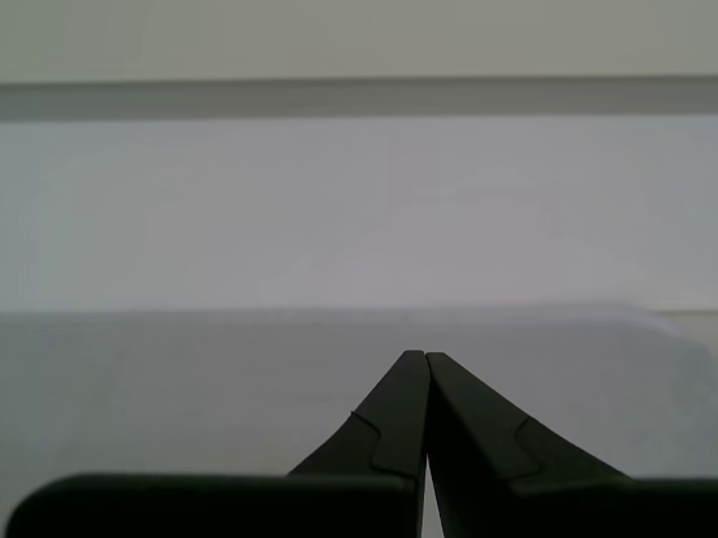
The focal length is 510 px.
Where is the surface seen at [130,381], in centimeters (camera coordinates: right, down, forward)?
(-22.8, 11.3, 50.9)

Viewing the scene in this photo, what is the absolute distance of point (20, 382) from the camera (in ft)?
1.677

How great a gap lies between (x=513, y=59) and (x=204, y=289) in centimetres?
35.8

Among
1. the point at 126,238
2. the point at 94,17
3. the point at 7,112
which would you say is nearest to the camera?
the point at 94,17

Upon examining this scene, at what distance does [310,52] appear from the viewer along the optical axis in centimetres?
36.1

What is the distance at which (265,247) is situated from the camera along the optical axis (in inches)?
19.21

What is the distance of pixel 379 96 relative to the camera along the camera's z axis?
409 mm

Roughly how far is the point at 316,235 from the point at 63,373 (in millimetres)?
295

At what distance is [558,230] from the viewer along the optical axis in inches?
18.53

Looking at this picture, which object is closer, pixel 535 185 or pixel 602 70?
pixel 602 70

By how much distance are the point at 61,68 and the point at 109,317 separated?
0.278 m

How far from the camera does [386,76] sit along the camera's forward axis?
0.367 m

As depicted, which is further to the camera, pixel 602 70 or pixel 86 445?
pixel 86 445

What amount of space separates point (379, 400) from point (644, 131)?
1.412ft

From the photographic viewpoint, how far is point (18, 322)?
560mm

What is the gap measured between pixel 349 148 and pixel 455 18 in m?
0.133

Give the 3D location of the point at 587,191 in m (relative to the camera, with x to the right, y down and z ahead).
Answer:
(0.204, -0.069, 0.443)

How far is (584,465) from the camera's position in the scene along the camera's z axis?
0.193 ft

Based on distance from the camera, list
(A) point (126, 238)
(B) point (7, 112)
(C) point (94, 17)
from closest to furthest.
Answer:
1. (C) point (94, 17)
2. (B) point (7, 112)
3. (A) point (126, 238)

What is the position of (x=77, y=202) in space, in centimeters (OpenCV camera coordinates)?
(-25.6, -6.1, 46.9)

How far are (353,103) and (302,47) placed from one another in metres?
0.067

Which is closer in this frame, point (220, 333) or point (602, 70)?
point (602, 70)

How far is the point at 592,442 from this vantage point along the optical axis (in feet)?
1.409
